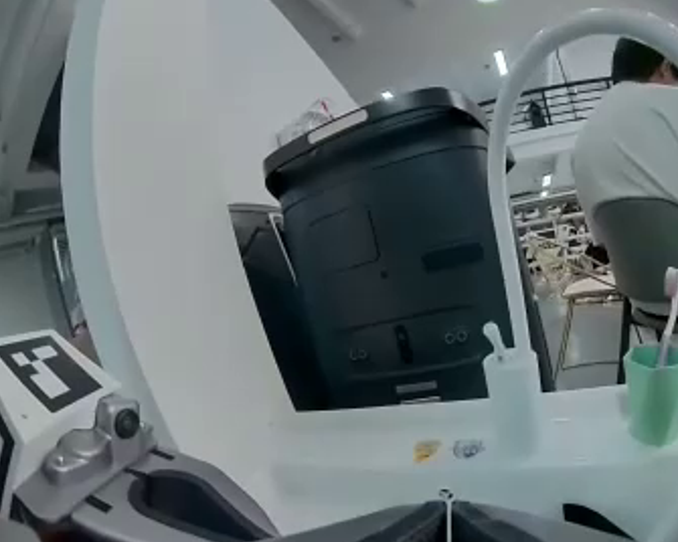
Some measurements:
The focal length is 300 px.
(1) Estimate the camera's range to point (596, 89). Tell me briefly.
Solution: Estimated at 3853mm.
(2) Is point (379, 71) nearer than 11000mm to the camera or not? (Y/N)
Solution: Y
(3) quick q: point (656, 524) farther from cam than point (632, 280)? (Y/N)
Solution: N
(4) What is the depth value of point (266, 373)? Tell me briefly.
Solution: Somewhere near 581mm.
